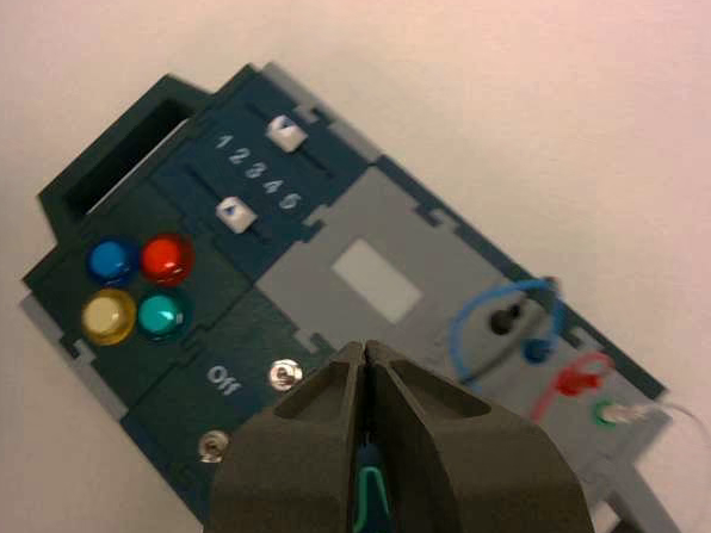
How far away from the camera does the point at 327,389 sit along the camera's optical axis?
0.104 metres

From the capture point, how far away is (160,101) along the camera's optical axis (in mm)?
324

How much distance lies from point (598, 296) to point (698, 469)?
12.4 cm

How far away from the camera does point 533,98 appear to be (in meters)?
0.400

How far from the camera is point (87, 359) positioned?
28.8cm

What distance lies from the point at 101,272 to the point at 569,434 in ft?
0.889

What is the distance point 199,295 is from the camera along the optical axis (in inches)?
11.46

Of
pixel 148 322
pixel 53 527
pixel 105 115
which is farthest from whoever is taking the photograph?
pixel 105 115

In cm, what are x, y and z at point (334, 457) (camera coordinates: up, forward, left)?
(-2.9, 7.6, 0.3)

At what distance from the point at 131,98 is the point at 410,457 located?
0.431 m

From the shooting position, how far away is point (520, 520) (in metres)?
0.070

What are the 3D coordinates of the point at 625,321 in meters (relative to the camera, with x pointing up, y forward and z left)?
(-0.038, 0.355, -0.186)

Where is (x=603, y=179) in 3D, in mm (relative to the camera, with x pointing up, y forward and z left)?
(64, 380, -182)

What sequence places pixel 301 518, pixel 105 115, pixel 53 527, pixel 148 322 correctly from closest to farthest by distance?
pixel 301 518 → pixel 148 322 → pixel 53 527 → pixel 105 115

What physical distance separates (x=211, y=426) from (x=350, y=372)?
190 mm

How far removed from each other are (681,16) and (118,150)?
1.434ft

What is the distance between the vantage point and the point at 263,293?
289 millimetres

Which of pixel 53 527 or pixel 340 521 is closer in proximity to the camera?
pixel 340 521

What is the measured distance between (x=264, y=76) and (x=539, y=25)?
0.239 metres

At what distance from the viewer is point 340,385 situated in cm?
10.6

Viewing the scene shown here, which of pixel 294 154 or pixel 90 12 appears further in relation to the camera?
pixel 90 12

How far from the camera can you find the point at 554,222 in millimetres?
375

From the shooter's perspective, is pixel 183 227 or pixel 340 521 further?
pixel 183 227
